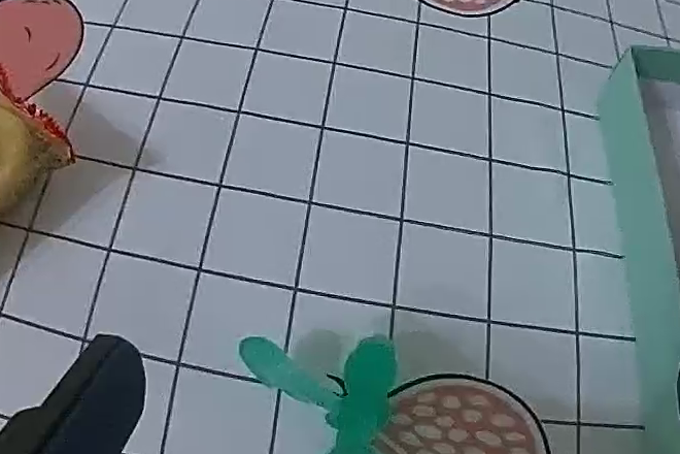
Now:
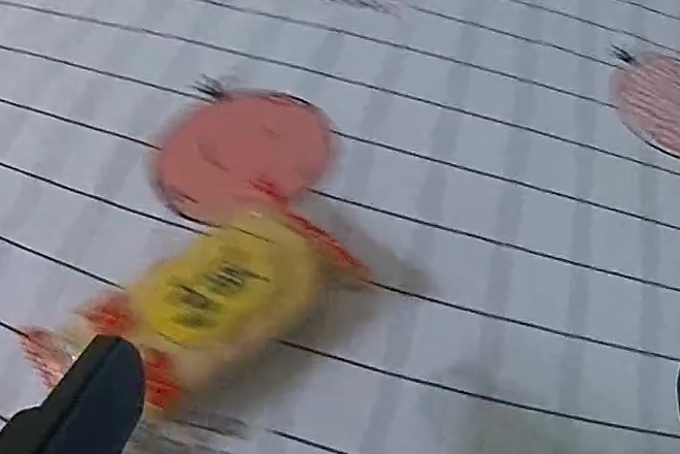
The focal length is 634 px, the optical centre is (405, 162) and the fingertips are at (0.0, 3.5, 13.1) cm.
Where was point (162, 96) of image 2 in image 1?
out of view
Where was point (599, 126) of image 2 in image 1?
out of view
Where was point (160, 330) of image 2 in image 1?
out of view
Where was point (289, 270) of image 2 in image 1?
out of view
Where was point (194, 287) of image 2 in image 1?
out of view
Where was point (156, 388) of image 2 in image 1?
out of view
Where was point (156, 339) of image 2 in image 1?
out of view
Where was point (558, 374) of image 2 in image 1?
[294, 244]
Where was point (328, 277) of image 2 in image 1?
[44, 154]
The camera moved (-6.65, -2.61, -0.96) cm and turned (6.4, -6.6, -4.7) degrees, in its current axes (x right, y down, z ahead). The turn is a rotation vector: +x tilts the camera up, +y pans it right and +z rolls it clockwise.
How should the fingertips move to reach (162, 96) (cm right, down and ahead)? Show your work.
Same point in image 1: out of view, so can't triangulate
Depth by eye ≈ 24.6 cm
Right of the camera ≈ -10.0 cm
Down from the camera ≈ -2.7 cm
From the fingertips = (right, down, depth) − fingertips = (-10.0, -2.7, 24.6) − (0.0, 3.5, 13.1) = (-10.0, -6.2, 11.5) cm
Between the fingers? no
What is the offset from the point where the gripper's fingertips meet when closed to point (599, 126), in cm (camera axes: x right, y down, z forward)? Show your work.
Same point in image 1: out of view, so can't triangulate
Depth by eye ≈ 26.7 cm
Right of the camera ≈ 8.4 cm
Down from the camera ≈ -1.6 cm
From the fingertips = (right, down, depth) − fingertips = (8.4, -1.6, 26.7) − (0.0, 3.5, 13.1) = (8.4, -5.1, 13.6) cm
Between the fingers? no
